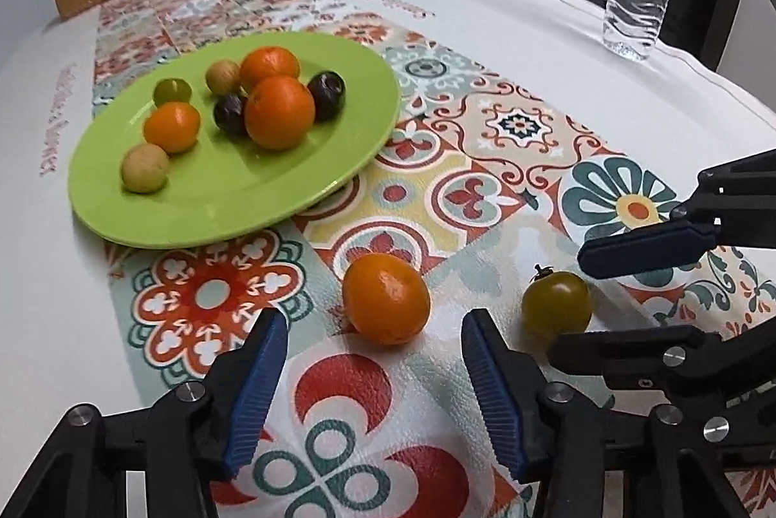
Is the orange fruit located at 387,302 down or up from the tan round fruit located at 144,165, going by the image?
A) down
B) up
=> A) down
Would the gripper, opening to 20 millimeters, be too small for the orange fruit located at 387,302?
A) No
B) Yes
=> B) Yes
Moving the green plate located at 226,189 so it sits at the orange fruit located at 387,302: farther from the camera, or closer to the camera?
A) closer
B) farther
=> A) closer
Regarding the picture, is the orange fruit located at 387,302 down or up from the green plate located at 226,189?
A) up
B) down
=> B) down
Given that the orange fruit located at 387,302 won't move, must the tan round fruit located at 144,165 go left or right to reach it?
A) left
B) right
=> B) right
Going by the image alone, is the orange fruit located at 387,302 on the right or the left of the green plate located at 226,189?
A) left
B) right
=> B) right
